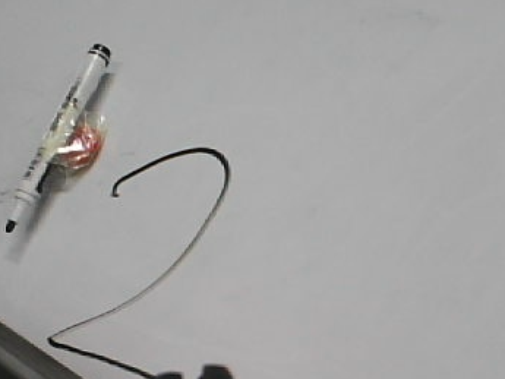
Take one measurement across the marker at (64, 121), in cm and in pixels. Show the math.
Actual size: about 13.6 cm
Edge pixels: (7, 232), (104, 47)
Size in pixels = sqrt((104 - 7)^2 + (232 - 47)^2) = 209 px
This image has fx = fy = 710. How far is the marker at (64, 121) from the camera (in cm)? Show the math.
Depth = focal length * actual size / size in pixels = 710 * 13.6 / 209 = 46.2 cm
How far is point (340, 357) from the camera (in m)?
0.323
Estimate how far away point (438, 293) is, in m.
0.313
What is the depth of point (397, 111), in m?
0.361
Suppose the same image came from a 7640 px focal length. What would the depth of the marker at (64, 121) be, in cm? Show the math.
Depth = focal length * actual size / size in pixels = 7640 * 13.6 / 209 = 497.1 cm
